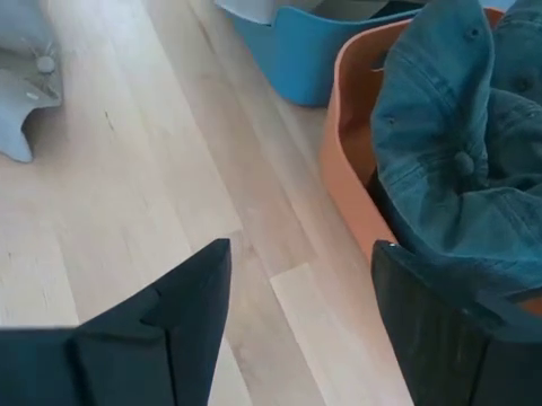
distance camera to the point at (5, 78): 0.285 m
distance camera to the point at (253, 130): 0.353 m
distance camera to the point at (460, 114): 0.219 m
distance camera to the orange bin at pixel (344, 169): 0.273 m
